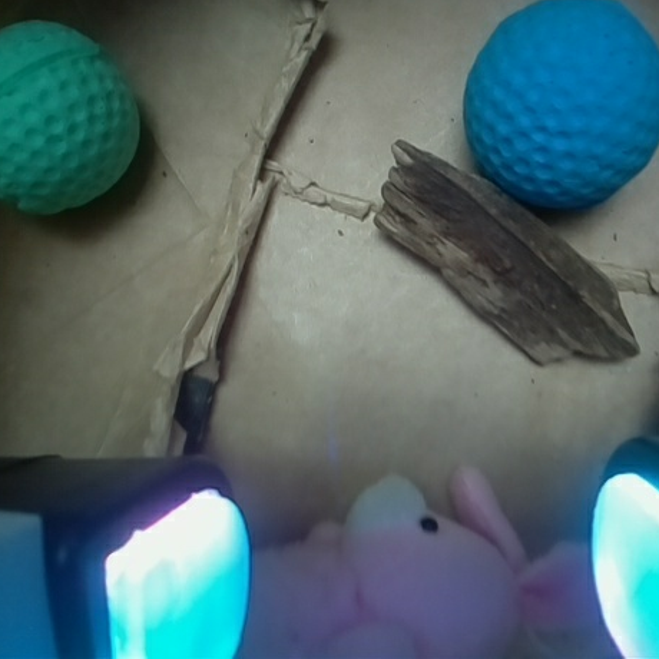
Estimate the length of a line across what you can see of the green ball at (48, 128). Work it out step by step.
Real span ≈ 4.0 cm
Opposite edges: (48, 22), (48, 214)
Span in the image = 214 − 22 = 192 px
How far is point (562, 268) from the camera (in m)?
0.101
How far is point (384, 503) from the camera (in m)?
0.101
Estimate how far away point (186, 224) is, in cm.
11.6
